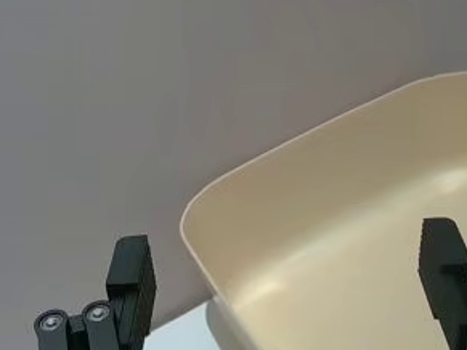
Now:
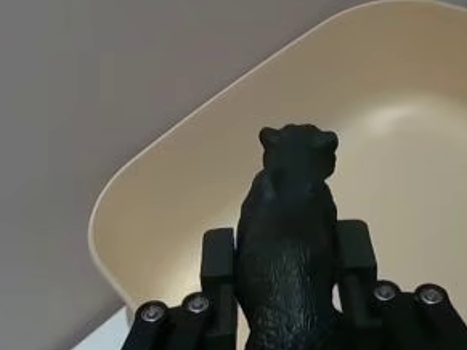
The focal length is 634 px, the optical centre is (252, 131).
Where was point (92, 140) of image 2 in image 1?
[198, 158]
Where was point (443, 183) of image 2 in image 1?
out of view
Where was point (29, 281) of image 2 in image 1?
hidden
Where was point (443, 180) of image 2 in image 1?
out of view
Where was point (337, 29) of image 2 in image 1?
[410, 98]
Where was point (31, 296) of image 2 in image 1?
hidden
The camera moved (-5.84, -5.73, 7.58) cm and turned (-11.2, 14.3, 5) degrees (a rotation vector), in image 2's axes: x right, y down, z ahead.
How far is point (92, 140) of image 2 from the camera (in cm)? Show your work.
Match in image 1: (198, 158)
Lens distortion: small
Corrected for the turn = (198, 158) rotated by (11.2, -14.3, -5) degrees = (27, 43)
Parallax in y = 43 − 140 = -97 px
Pixels from centre = 43 − 131 = -88 px
Depth = (focal length × move down − pixels from centre × move ahead) / parallax = (634 × (-5.73) − (-88) × 7.58) / (-97) = (-3632.82 − (-667.04)) / (-97) = -2965.78 / (-97) = 30.6 cm
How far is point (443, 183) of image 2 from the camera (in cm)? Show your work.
Match in image 1: out of view, so can't triangulate
Depth by eye ≈ 36.2 cm
